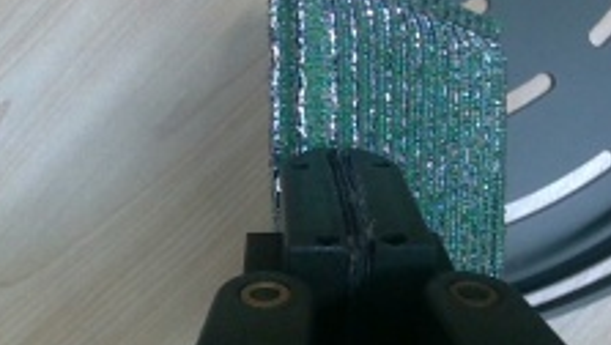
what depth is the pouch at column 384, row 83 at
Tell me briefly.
Maybe 5.8 inches.
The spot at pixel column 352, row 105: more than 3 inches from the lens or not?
Yes
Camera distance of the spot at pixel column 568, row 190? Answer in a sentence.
It's about 9.5 inches away.
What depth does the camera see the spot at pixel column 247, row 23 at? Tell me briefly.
9.3 inches from the camera.
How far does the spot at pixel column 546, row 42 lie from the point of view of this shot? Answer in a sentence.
I'd say 9.4 inches.
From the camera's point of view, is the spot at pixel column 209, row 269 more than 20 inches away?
No
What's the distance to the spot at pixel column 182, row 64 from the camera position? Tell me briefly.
Approximately 9.3 inches.
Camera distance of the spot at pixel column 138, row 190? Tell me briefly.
Close to 9.4 inches.
